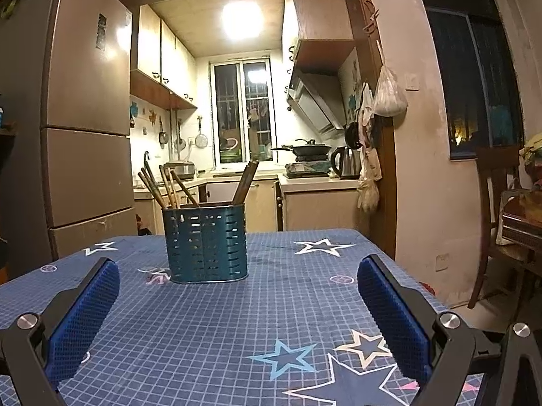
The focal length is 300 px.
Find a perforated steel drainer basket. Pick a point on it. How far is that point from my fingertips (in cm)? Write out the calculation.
Where the fingertips would meet: at (239, 253), depth ≈ 12.9 cm
Perforated steel drainer basket: at (207, 238), depth ≈ 51.5 cm
Forward = object depth − fingertip depth = 51.5 − 12.9 = 38.6 cm
Right of the fingertips ≈ -5.3 cm
Down from the fingertips ≈ 8.1 cm
Straight-line distance = √(forward² + right² + down²) = √(38.6² + (-5.3)² + 8.1²) = 39.8 cm
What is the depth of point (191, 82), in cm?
337.0
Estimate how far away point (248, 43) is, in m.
3.30
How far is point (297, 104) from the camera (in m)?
3.06
